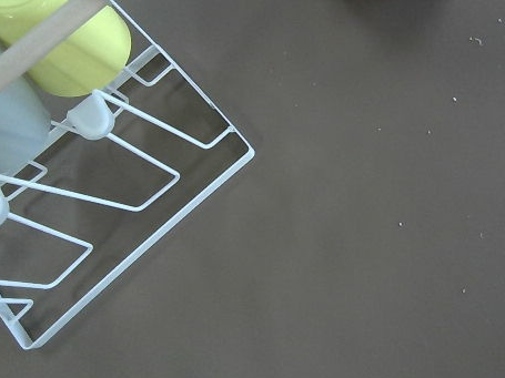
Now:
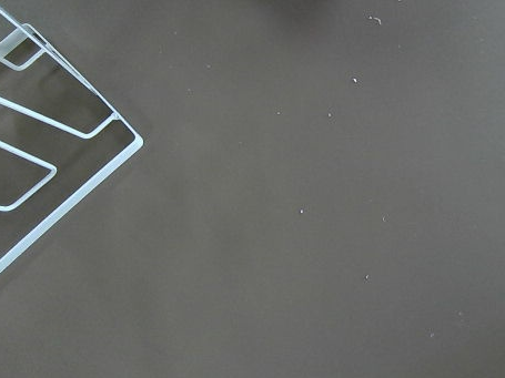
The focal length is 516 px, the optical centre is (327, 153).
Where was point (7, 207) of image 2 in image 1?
[136, 208]
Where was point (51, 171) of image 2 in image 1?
[175, 176]
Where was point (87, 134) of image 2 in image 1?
[206, 145]
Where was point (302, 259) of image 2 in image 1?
[400, 270]
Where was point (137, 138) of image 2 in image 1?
[250, 149]
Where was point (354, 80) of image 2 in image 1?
[454, 99]
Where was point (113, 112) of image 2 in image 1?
[229, 125]
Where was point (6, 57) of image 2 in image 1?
[137, 73]
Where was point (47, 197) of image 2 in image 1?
[170, 201]
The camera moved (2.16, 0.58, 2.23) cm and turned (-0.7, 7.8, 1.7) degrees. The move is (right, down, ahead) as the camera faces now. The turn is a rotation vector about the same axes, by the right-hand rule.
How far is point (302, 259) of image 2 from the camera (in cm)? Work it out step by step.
In image 1: (400, 270)
Lens distortion: small
Corrected for the turn = (400, 270) rotated by (0.7, -7.8, -1.7) degrees = (332, 261)
Shift in x = 332 - 302 = 30 px
Pixels from centre = 332 - 327 = 5 px
Depth = (focal length * move right - pixels from centre * move ahead) / shift = (516 * 2.16 - 5 * 2.23) / 30 = (1114.56 - 11.15) / 30 = 1103.41 / 30 = 36.8 cm
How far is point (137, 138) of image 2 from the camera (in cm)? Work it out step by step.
In image 1: (250, 149)
Lens distortion: small
Corrected for the turn = (250, 149) rotated by (0.7, -7.8, -1.7) degrees = (176, 146)
Shift in x = 176 - 137 = 39 px
Pixels from centre = 176 - 327 = -151 px
Depth = (focal length * move right - pixels from centre * move ahead) / shift = (516 * 2.16 - (-151) * 2.23) / 39 = (1114.56 - (-336.73)) / 39 = 1451.29 / 39 = 37.2 cm
